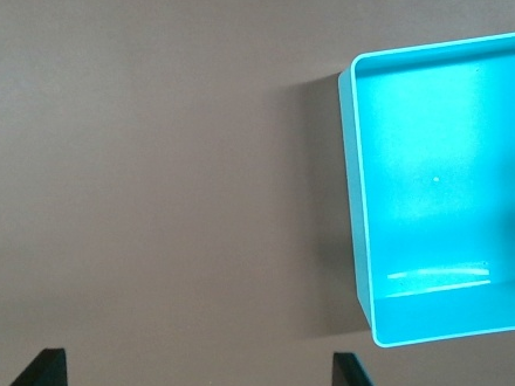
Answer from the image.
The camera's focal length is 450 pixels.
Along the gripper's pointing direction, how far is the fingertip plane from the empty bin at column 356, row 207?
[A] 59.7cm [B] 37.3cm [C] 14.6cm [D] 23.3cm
[B]
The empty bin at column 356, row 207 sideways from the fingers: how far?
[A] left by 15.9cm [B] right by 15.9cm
[B]
